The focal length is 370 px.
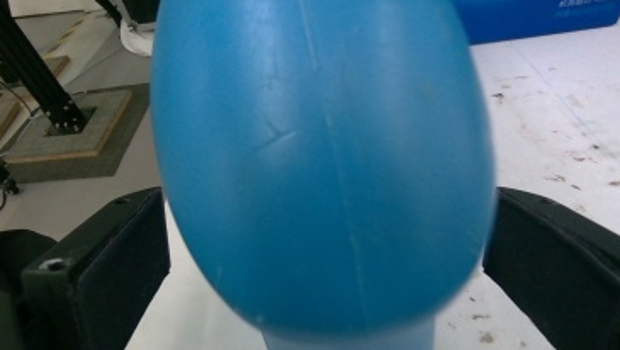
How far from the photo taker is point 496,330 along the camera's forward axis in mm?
176

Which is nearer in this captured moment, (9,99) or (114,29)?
(9,99)

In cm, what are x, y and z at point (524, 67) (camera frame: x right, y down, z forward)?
(17.9, -9.0, 31.8)

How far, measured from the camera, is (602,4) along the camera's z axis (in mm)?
329

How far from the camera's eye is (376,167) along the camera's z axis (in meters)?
0.043

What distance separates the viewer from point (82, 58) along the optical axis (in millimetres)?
1983

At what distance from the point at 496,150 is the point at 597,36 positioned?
18.2 centimetres

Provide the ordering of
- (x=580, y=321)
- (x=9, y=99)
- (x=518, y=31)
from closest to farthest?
(x=580, y=321), (x=518, y=31), (x=9, y=99)

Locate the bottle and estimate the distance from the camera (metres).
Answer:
(320, 150), 0.043 metres

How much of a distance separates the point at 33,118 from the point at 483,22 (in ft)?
6.085

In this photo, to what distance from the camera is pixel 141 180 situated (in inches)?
48.94

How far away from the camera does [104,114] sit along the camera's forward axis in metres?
1.516

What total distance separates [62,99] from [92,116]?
130 mm

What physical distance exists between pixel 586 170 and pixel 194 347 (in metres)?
0.253

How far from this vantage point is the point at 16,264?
0.323m

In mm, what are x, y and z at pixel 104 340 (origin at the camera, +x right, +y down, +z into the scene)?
(-37, 30, 64)

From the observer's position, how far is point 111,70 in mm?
1838

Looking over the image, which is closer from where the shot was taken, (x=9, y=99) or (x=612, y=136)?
(x=612, y=136)
